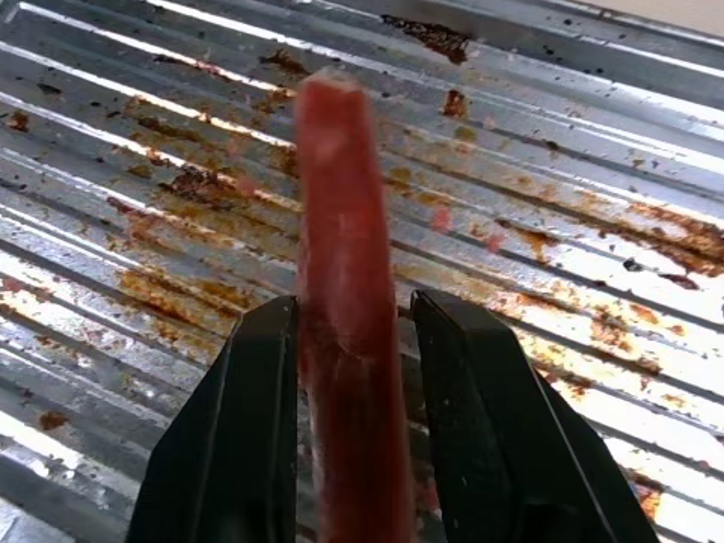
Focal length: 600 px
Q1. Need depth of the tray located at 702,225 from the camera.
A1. 11.9 centimeters

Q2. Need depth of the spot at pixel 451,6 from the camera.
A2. 13.2 centimeters

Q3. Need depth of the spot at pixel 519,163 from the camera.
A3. 12.4 centimeters

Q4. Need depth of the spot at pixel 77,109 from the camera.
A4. 13.2 centimeters

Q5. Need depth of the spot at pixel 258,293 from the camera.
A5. 11.8 centimeters

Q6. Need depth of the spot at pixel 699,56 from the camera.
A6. 12.6 centimeters

